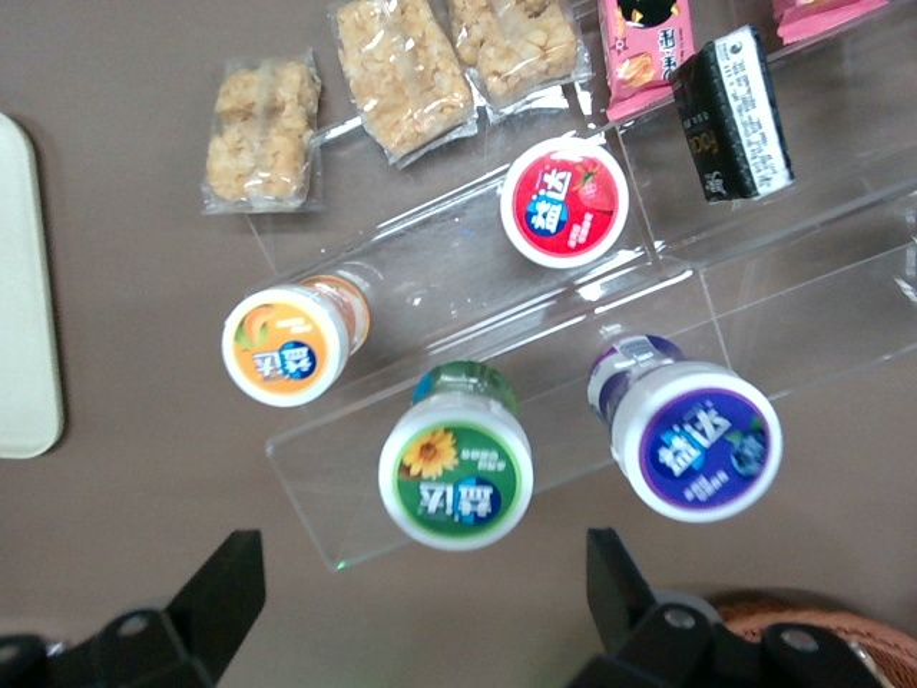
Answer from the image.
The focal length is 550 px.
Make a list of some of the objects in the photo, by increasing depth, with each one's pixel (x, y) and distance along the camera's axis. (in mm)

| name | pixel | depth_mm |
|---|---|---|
| white plastic object | [697, 442] | 188 |
| white plastic object | [456, 473] | 193 |
| white plastic object | [565, 201] | 236 |
| white plastic object | [284, 346] | 250 |
| black snack package | [725, 103] | 251 |
| pink snack package | [645, 42] | 316 |
| brown woven basket | [894, 652] | 405 |
| clear plastic tray | [814, 281] | 405 |
| white plastic object | [30, 400] | 439 |

